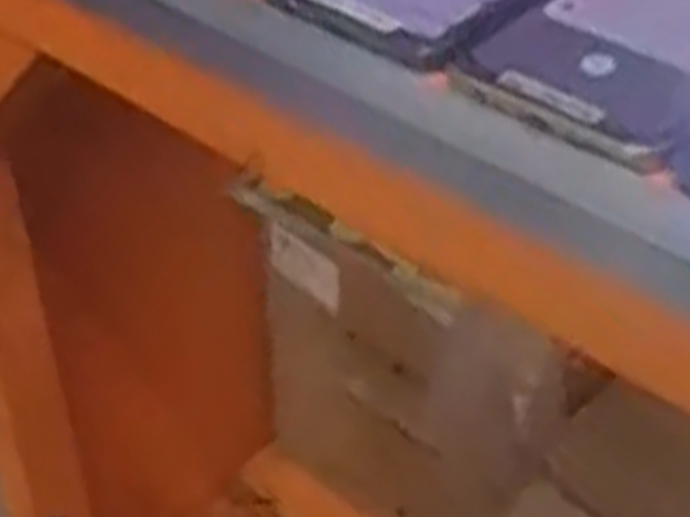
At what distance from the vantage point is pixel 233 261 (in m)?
1.128

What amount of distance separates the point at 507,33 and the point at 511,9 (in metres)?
0.015

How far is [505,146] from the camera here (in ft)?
1.457

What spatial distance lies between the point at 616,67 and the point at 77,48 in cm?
22.9

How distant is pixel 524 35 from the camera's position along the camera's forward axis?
47.5 centimetres

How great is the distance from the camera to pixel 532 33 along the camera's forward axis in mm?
475

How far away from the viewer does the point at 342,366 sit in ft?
3.181

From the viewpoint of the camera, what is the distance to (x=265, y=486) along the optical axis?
1.075 m

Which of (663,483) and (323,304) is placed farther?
(323,304)

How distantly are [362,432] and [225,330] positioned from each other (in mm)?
217

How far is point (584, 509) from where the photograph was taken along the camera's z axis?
828 mm

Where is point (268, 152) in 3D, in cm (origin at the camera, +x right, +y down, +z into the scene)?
(-2.6, -3.5, 50.0)

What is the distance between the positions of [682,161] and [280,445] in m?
0.664

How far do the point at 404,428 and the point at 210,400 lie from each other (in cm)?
30.7

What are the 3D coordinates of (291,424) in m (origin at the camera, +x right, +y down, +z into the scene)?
(-0.037, 0.115, 1.035)

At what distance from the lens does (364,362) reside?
0.946m

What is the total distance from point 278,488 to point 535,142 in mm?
668

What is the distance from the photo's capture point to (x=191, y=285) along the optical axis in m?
1.129

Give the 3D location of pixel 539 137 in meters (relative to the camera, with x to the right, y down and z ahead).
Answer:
(0.057, -0.035, 0.439)
